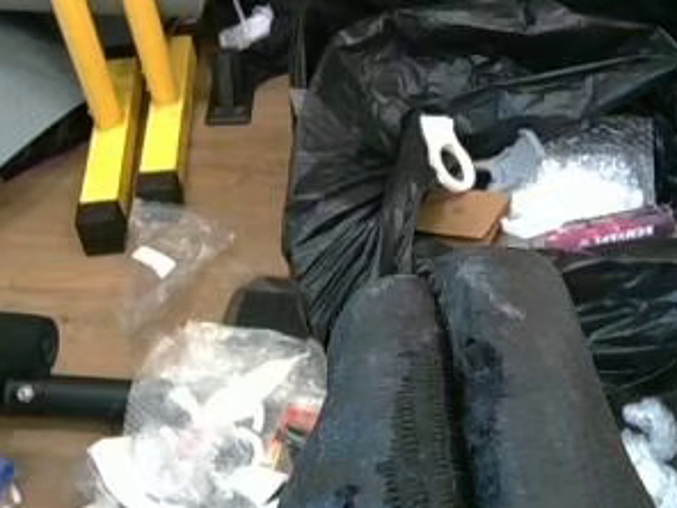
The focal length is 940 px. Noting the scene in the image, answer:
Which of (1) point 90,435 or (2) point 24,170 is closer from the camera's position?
(1) point 90,435

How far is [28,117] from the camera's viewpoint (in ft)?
3.983

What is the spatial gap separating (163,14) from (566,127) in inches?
22.80

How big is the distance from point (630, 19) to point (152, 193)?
63.4cm

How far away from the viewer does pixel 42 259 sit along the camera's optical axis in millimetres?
1209

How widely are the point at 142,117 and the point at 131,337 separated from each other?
0.358 metres

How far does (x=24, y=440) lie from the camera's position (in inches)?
41.13

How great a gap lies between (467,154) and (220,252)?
342 millimetres

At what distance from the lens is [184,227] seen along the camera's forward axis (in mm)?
1177

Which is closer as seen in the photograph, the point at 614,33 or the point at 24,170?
the point at 614,33

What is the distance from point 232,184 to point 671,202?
22.78 inches

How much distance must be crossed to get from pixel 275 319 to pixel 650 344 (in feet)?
1.425

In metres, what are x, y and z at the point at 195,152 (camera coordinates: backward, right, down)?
(-1.311, -0.199, -0.144)

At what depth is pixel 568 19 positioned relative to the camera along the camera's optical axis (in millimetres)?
999

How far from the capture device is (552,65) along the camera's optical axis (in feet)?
3.381

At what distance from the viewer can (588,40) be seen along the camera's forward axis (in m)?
1.006

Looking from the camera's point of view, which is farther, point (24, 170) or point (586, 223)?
point (24, 170)

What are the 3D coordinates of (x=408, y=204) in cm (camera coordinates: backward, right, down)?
(-90.1, 7.0, -4.8)

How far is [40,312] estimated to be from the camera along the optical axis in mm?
1157

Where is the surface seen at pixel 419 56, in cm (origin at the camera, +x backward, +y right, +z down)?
(-105.8, 9.6, -23.0)

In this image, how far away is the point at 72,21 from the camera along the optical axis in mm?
1132
